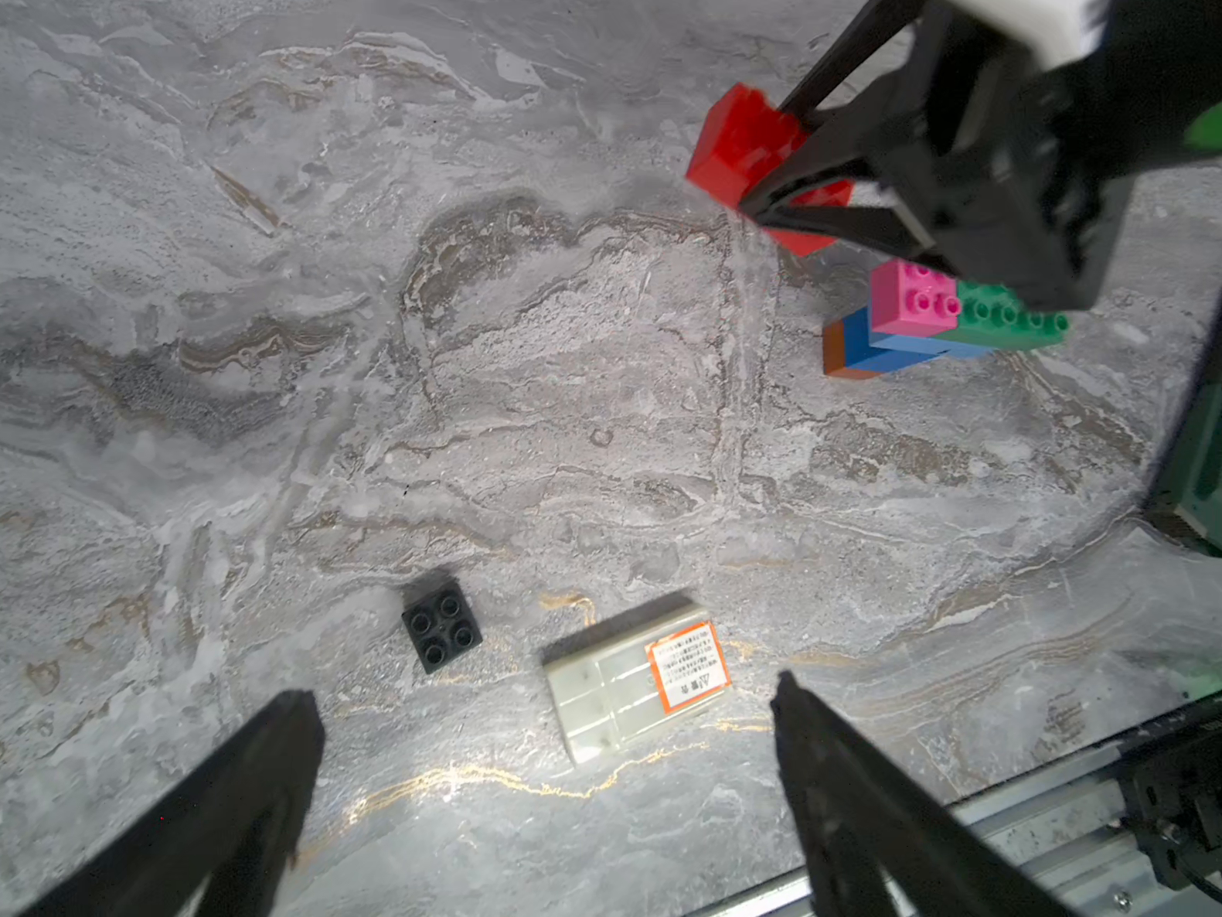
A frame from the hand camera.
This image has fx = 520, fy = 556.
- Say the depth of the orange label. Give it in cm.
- I'd say 28.3 cm.
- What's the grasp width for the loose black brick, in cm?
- That'd be about 3.1 cm.
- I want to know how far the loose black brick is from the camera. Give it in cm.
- 26.4 cm or so.
